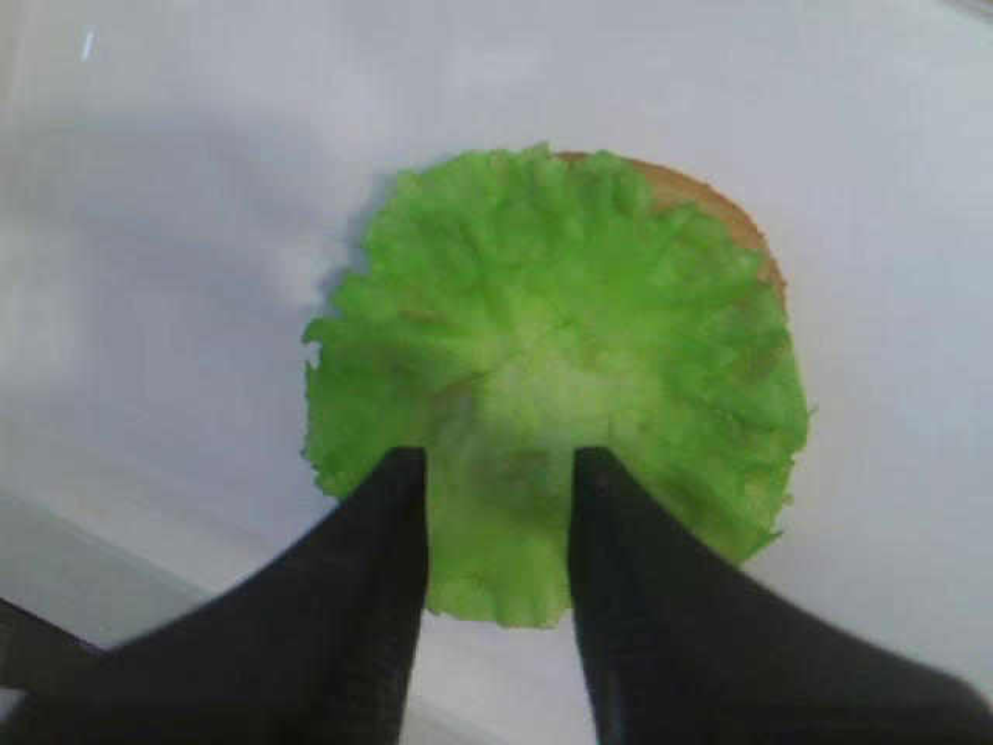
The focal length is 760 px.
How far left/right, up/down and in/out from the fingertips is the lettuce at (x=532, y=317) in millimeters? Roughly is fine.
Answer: 8mm to the right / 10mm up / 64mm forward
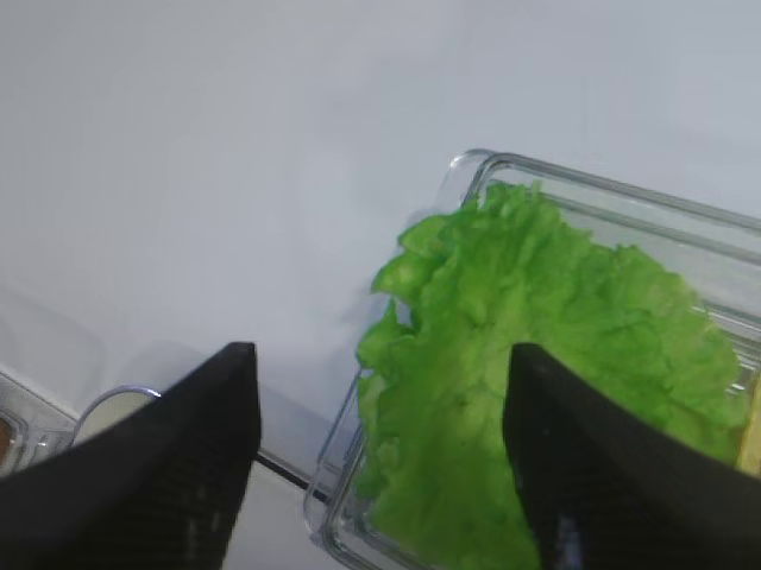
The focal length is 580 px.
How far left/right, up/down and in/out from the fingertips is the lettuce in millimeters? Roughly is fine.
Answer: 33mm to the right / 1mm up / 57mm forward
